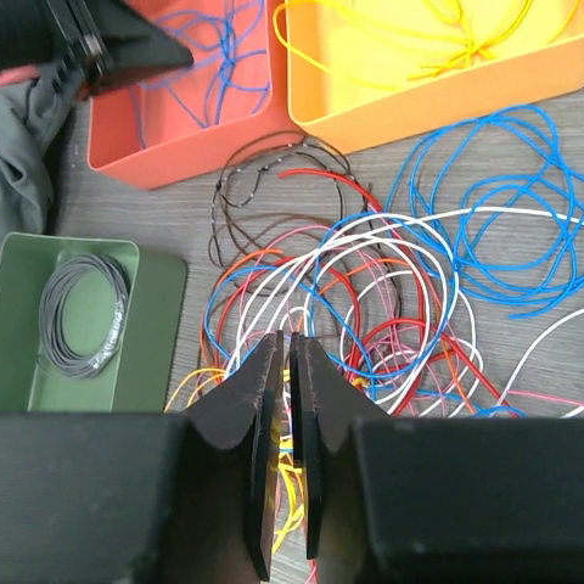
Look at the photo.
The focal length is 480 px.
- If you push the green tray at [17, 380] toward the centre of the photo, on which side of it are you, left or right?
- Left.
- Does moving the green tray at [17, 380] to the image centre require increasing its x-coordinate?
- Yes.
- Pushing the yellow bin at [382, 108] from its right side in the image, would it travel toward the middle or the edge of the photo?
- The middle.
